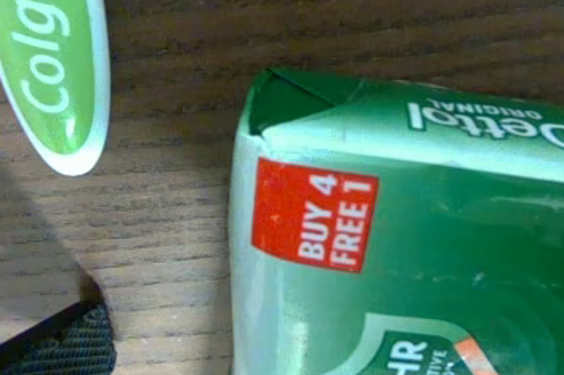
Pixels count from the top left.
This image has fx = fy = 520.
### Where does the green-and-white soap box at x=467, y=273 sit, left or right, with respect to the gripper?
right

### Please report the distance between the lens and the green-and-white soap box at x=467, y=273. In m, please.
0.056

